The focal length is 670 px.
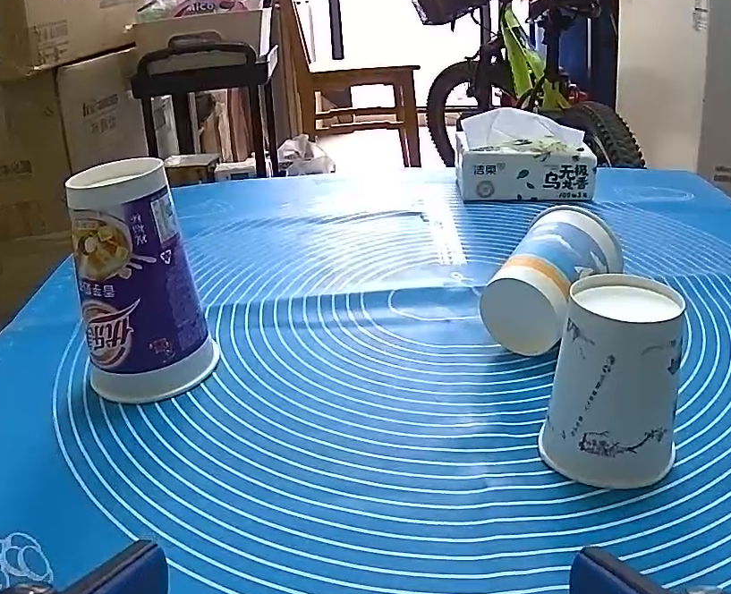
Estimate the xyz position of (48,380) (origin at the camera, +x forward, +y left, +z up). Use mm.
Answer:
(388, 201, -48)

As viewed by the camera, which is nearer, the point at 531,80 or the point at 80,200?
the point at 80,200

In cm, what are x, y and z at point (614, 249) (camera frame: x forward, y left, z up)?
(40.0, -15.5, 3.3)

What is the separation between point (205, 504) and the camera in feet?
0.929

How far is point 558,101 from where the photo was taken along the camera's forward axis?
1220mm

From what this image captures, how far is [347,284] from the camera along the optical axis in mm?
485

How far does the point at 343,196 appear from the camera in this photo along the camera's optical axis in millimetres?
682

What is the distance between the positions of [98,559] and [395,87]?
1.983 meters

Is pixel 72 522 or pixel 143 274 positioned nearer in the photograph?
pixel 72 522

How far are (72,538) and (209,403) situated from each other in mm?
114

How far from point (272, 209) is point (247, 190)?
8.7 cm

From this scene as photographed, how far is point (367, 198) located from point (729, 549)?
0.503 meters

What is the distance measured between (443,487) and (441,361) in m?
0.106

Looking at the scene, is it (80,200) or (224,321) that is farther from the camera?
(224,321)

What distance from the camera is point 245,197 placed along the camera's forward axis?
700 millimetres

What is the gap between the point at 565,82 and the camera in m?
1.221

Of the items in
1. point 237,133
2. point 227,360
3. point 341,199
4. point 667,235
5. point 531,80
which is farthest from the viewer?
point 237,133

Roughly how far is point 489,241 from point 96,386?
0.332 meters

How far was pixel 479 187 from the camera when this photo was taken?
2.090ft

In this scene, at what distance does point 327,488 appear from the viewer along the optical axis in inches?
11.43

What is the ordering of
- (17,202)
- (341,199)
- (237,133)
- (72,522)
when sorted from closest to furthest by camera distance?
(72,522) < (341,199) < (17,202) < (237,133)

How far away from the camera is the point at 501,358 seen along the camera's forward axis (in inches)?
15.05

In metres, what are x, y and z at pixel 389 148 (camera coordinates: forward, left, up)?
(2.478, -0.089, 0.564)
